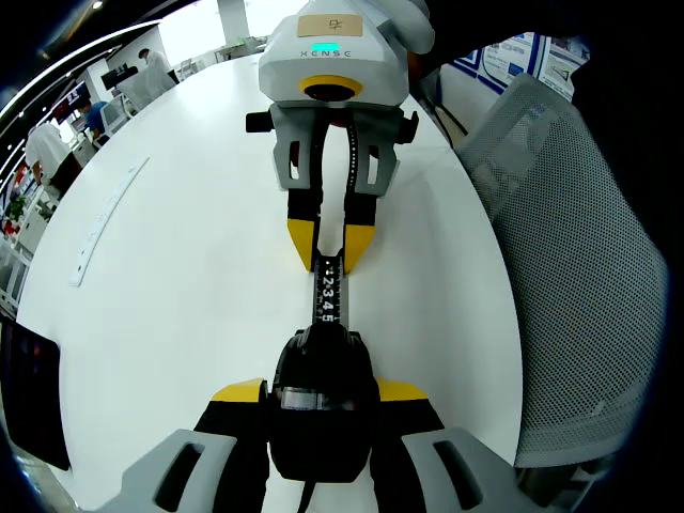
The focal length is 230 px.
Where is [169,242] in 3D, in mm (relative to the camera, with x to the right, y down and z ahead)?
(-184, -34, 216)

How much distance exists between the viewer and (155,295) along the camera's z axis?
0.612 feet

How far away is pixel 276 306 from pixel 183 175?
0.867 ft

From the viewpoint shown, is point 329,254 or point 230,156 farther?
point 230,156

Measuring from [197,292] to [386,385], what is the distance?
18.1cm

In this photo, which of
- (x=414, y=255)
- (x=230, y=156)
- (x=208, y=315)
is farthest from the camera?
(x=230, y=156)

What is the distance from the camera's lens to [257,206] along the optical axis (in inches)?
9.13

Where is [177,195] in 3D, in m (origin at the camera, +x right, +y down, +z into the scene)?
(-0.209, -0.106, 0.253)

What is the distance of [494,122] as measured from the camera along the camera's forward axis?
0.685 ft

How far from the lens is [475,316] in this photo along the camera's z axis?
17.3cm

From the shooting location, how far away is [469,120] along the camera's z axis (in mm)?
1463

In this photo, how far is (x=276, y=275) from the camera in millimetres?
195

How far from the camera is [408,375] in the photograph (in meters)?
0.155

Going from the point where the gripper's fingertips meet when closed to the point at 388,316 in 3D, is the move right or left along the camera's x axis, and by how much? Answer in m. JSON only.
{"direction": "right", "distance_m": 0.045}

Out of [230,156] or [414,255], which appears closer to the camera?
[414,255]

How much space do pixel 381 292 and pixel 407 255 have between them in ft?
0.150

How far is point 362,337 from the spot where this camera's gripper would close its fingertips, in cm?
5.9

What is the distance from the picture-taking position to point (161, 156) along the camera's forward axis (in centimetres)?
31.6

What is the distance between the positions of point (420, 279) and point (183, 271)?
9.03 inches

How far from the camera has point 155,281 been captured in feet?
0.636

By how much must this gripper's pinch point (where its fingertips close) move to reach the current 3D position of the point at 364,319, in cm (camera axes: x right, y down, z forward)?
(2.5, -2.1, 6.1)

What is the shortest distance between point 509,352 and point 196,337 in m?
0.288

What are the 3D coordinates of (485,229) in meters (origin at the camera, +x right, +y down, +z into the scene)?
(0.183, -0.049, 0.216)

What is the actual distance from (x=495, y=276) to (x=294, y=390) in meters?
0.220

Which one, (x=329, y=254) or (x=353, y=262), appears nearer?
(x=353, y=262)

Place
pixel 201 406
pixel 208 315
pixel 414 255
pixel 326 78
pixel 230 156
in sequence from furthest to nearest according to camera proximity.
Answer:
pixel 230 156
pixel 414 255
pixel 208 315
pixel 201 406
pixel 326 78

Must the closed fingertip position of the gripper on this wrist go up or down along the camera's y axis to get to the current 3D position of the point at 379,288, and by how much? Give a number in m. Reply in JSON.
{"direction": "up", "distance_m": 0.044}
